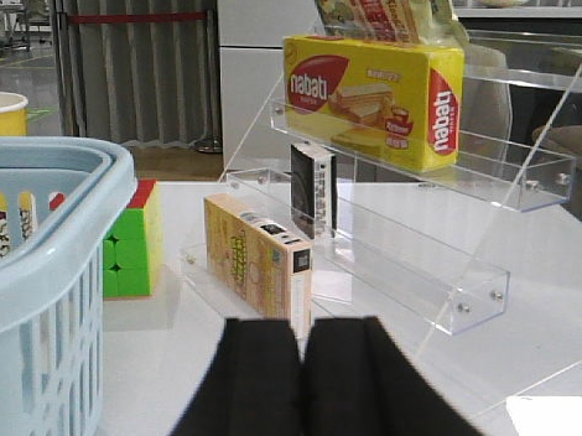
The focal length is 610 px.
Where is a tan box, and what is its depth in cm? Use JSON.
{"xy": [258, 257], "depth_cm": 51.6}
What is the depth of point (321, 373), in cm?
9.5
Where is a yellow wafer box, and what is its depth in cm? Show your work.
Pixel: (384, 100)
Edge pixels: (366, 154), (374, 43)
Size in pixels = √((374 - 366)² + (154 - 43)²) = 111 px
Actual size ≈ 9.2 cm
Depth = focal length × actual size / size in pixels = 610 × 9.2 / 111 = 50.6 cm
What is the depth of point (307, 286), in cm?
48.8
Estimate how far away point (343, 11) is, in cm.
53.2
